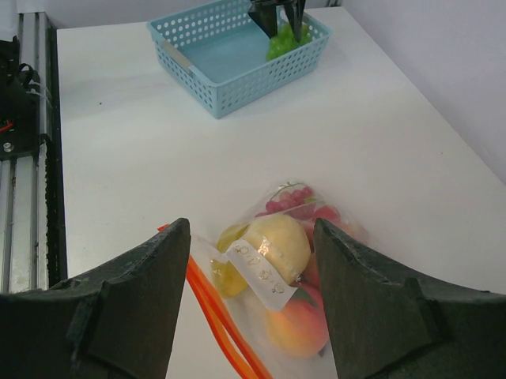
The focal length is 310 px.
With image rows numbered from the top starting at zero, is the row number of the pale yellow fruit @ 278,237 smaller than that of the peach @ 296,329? yes
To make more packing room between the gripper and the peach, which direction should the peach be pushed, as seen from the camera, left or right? right
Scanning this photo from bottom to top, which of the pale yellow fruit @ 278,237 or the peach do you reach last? the pale yellow fruit
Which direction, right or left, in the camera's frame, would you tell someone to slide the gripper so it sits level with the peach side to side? right
